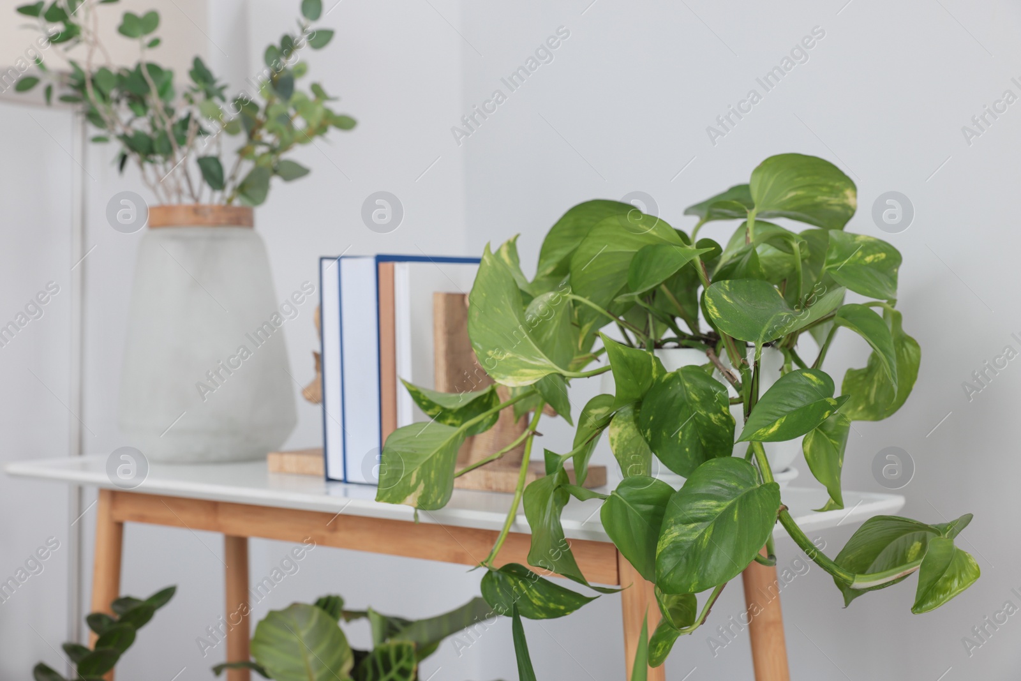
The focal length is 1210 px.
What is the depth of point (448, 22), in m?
1.717
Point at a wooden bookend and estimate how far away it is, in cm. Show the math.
Position in the image: (476, 378)
Endpoints: (433, 294), (517, 484)
Size in the image = √((517 − 433)² + (484 − 294)²) = 208 px
Actual size ≈ 21.2 cm
Distance = focal length × actual size / size in the image = 1210 × 21.2 / 208 = 123.3 cm
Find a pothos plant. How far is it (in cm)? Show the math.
Position in the image: (687, 399)
Endpoints: (381, 469), (916, 342)
Size in the image = √((916 − 381)² + (469 − 342)²) = 550 px
Actual size ≈ 42.4 cm
Distance = focal length × actual size / size in the image = 1210 × 42.4 / 550 = 93.3 cm
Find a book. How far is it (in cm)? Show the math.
Position in the image: (377, 351)
Endpoints: (342, 478), (406, 255)
Size in the image = √((406 − 342)² + (478 − 255)²) = 232 px
Actual size ≈ 23.7 cm
Distance = focal length × actual size / size in the image = 1210 × 23.7 / 232 = 123.6 cm
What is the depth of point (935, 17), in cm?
117.7
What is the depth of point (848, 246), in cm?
92.8
